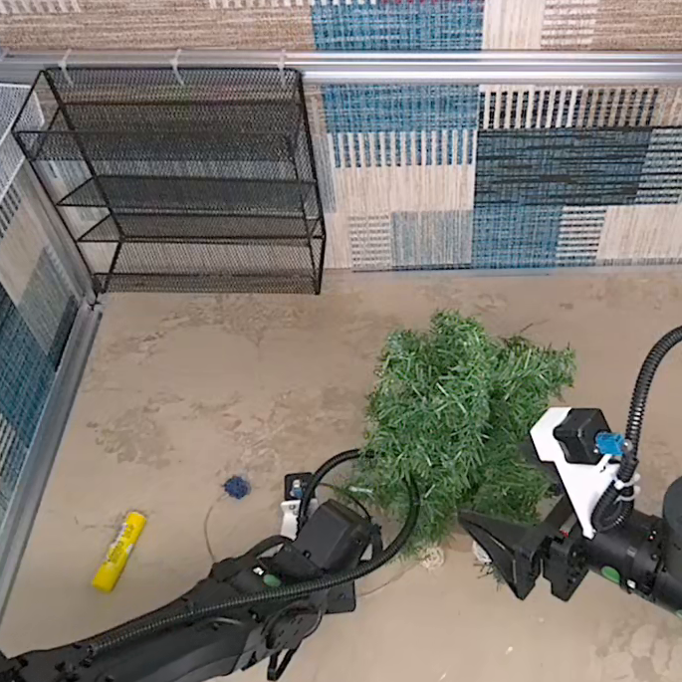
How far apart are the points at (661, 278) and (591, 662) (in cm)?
63.6
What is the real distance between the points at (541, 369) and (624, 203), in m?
0.572
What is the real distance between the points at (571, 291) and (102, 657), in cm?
90.2
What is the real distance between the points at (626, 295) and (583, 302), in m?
0.070
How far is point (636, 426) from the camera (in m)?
0.518
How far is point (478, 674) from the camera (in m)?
0.844
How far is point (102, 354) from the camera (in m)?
1.143
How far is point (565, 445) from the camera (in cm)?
52.6
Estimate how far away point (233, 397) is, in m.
1.086
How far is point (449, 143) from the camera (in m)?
1.097
